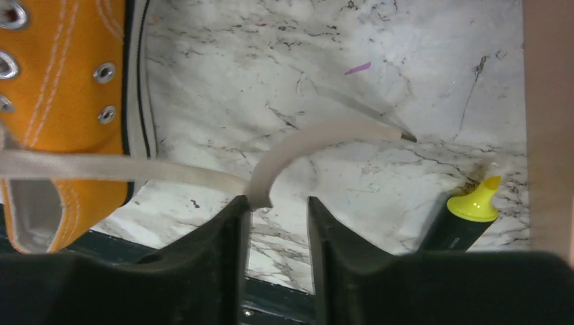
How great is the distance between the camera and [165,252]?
7.8 centimetres

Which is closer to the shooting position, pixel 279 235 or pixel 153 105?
pixel 153 105

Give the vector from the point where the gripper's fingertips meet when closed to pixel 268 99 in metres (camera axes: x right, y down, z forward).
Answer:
(-0.005, -0.052, 0.002)

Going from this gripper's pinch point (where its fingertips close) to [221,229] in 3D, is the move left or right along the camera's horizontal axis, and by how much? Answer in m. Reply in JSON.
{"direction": "left", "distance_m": 0.017}

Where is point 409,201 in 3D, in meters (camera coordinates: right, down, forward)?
(0.075, 0.023, 0.182)

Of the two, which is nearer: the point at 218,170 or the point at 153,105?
the point at 153,105

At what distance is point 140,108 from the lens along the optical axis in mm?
153

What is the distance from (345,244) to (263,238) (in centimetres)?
16.6

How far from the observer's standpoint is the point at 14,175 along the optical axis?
112 millimetres

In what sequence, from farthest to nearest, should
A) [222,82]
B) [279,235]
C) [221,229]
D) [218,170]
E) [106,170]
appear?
1. [279,235]
2. [218,170]
3. [222,82]
4. [106,170]
5. [221,229]

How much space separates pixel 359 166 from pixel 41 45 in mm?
147

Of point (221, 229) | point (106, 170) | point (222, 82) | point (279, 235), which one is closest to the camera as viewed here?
point (221, 229)

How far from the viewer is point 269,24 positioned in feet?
0.413

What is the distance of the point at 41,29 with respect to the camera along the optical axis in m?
0.088

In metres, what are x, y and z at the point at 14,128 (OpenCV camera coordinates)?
(-0.099, -0.013, 0.105)

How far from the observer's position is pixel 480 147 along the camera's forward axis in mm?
148

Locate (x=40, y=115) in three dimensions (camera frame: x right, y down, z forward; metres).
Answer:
(-0.088, -0.017, 0.103)

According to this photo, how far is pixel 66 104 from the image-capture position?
0.343ft

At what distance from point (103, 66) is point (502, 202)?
0.211 m

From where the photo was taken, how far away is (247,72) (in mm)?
143

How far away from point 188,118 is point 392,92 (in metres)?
0.111

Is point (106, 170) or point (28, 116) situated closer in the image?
point (28, 116)

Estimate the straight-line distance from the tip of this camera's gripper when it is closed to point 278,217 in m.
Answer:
0.072

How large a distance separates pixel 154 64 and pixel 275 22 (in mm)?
68

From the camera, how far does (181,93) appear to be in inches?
6.22

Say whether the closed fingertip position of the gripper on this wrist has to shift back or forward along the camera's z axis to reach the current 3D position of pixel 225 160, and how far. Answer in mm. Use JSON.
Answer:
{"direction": "forward", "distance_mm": 38}

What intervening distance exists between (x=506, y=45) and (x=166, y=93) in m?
0.160
